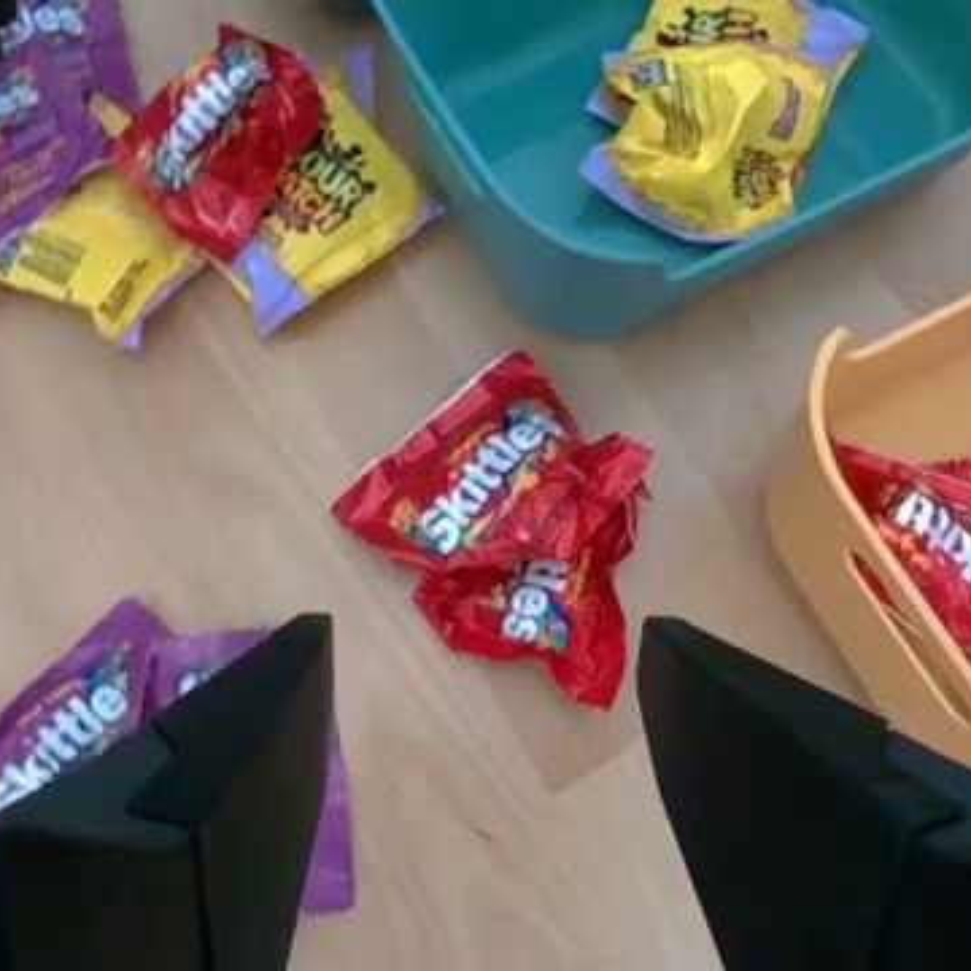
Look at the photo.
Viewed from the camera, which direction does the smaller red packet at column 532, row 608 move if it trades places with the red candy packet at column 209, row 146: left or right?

left

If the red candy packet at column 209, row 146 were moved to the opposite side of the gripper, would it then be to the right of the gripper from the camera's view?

yes

